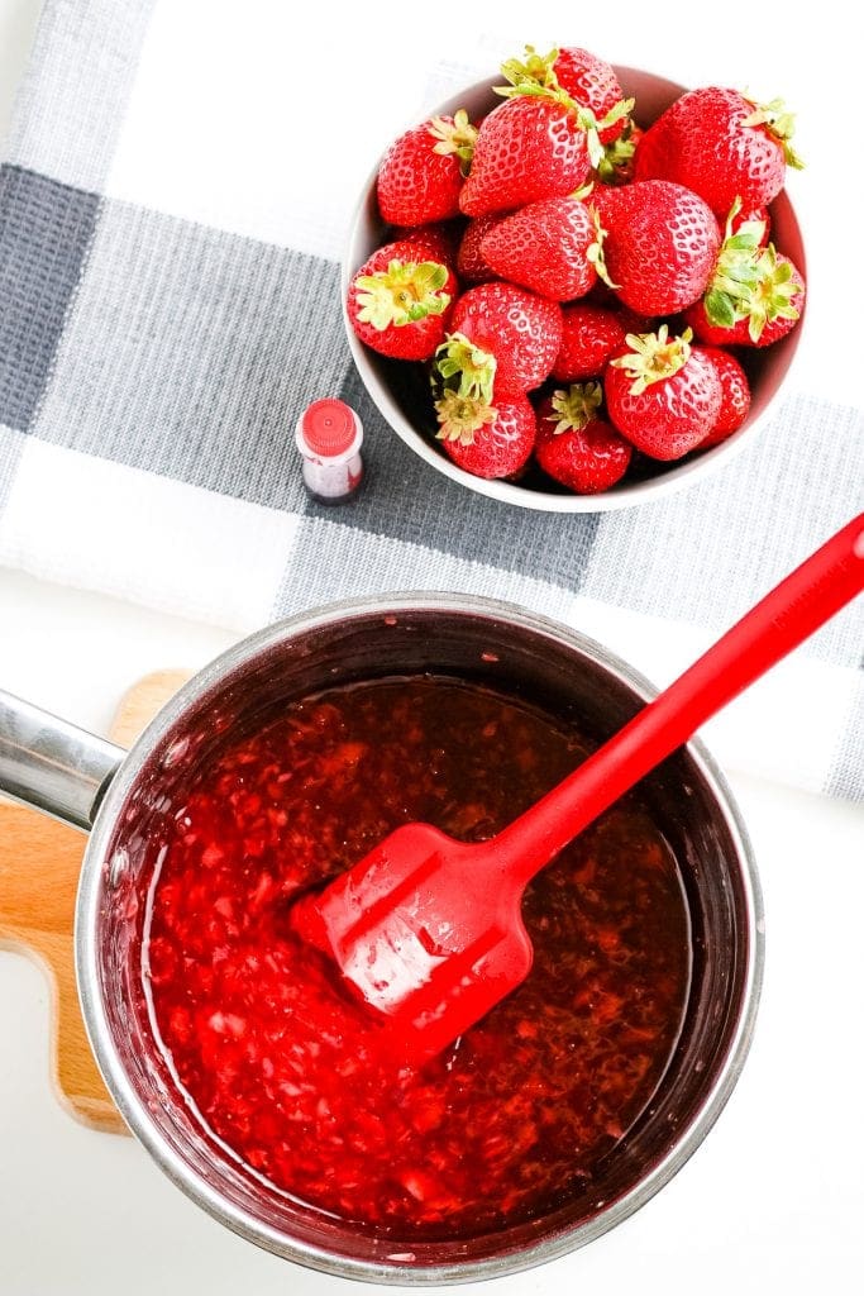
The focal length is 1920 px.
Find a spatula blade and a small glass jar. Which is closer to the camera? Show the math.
Spatula blade: pixel (424, 934), depth ≈ 59.2 cm
Small glass jar: pixel (330, 449), depth ≈ 65.4 cm
Comparison: 59.2 < 65.4
Closer: spatula blade
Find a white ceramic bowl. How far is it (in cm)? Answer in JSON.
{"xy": [540, 491], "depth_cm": 65.9}
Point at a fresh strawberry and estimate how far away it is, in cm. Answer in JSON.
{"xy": [720, 148], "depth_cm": 61.5}
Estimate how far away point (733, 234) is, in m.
0.624
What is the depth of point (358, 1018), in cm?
60.3
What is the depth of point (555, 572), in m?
0.693
